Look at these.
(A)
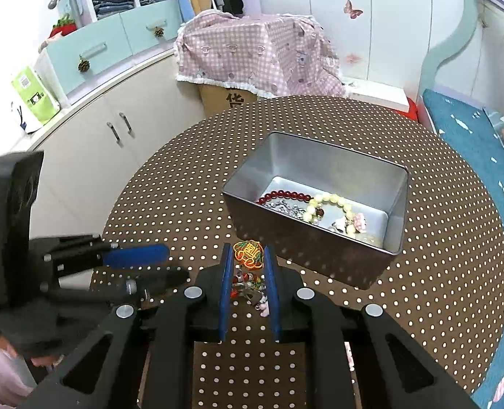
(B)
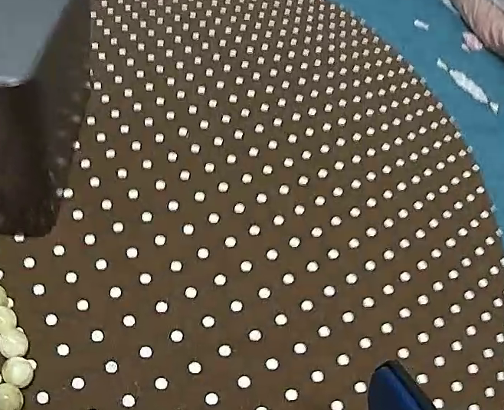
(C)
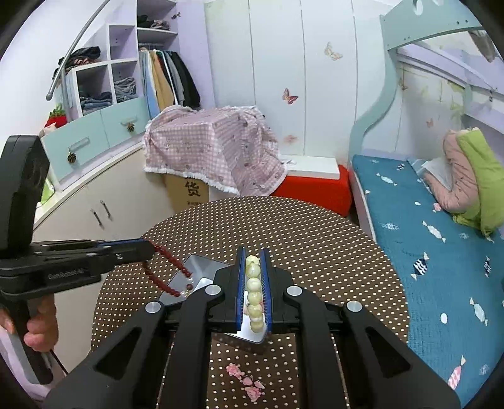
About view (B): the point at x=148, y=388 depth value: 5.4 in
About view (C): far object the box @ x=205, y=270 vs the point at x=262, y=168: the point at x=262, y=168
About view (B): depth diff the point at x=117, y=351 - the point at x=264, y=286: -1.2 in
